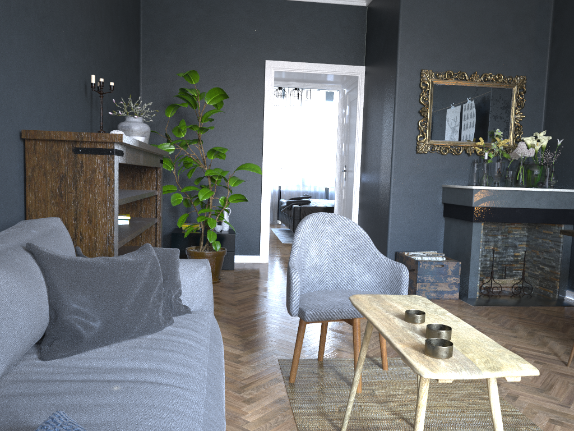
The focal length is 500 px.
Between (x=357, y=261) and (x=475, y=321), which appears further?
(x=475, y=321)

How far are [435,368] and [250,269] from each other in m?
4.15

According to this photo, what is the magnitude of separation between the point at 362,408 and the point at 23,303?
144 centimetres

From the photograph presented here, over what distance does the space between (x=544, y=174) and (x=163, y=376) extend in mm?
4112

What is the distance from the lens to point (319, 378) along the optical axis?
2.47 metres

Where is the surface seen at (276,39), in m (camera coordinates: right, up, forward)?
(-0.12, 2.06, 5.54)

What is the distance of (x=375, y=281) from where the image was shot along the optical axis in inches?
104

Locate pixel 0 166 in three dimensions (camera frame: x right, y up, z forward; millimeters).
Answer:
(-1223, 241, 2120)

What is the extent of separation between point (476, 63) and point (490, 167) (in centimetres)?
99

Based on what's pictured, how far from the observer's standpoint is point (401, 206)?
4727 millimetres

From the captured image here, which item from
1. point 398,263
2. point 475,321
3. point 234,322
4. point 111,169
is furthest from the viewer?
point 475,321

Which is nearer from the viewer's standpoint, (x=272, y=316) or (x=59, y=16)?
(x=59, y=16)

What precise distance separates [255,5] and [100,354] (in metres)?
4.84

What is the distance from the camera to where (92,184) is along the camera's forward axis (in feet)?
7.81

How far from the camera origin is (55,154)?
7.71 feet

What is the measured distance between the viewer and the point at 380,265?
2.61m

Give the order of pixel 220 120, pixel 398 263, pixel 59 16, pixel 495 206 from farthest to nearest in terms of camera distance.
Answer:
pixel 220 120 > pixel 495 206 > pixel 59 16 > pixel 398 263

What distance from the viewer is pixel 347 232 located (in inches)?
105

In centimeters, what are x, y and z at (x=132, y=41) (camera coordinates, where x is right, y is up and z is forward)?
(-154, 180, 494)

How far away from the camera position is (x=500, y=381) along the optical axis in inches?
99.1

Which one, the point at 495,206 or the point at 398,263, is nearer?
the point at 398,263

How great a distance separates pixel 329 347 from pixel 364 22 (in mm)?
4095

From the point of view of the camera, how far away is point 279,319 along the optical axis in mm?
3495
